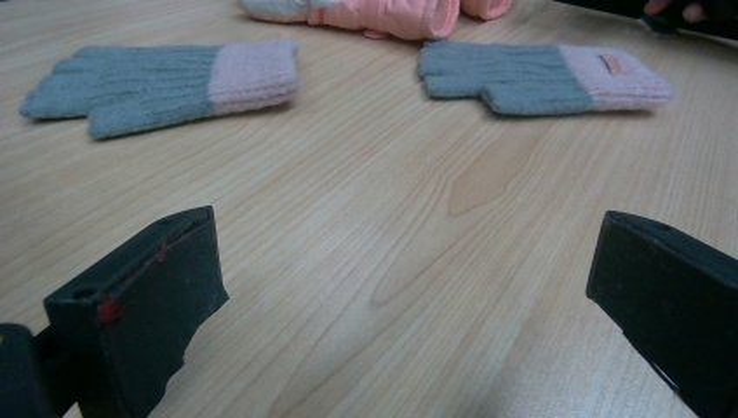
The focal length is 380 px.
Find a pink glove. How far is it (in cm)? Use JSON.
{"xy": [413, 20], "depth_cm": 28.7}
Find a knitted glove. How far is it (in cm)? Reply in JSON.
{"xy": [140, 89], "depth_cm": 22.6}
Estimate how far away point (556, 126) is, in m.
0.232
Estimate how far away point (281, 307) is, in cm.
13.7
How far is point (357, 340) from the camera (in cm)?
12.9
